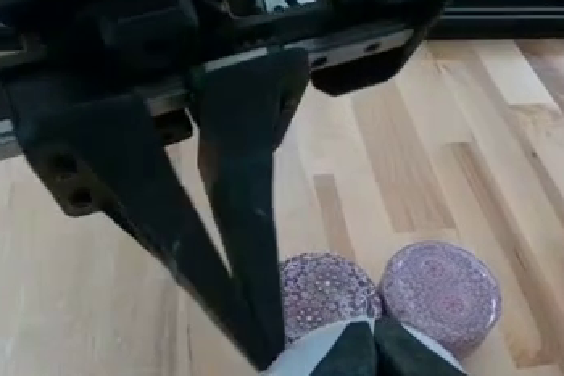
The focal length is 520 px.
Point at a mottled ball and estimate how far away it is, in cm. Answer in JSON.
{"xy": [440, 289], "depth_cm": 25.9}
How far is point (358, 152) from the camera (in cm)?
36.8
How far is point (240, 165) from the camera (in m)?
0.134
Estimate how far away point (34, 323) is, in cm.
27.0
